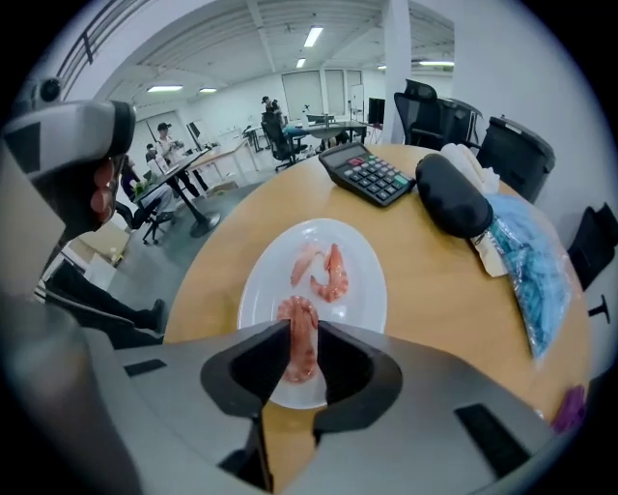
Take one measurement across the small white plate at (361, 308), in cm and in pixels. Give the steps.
True size: about 12.5 cm
Opposite edges: (251, 272), (383, 276)
Size in pixels = sqrt((383 - 251)^2 + (276 - 272)^2) = 132 px
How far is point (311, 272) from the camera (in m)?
0.14
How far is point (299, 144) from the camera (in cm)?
204.7
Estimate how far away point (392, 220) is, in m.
0.18
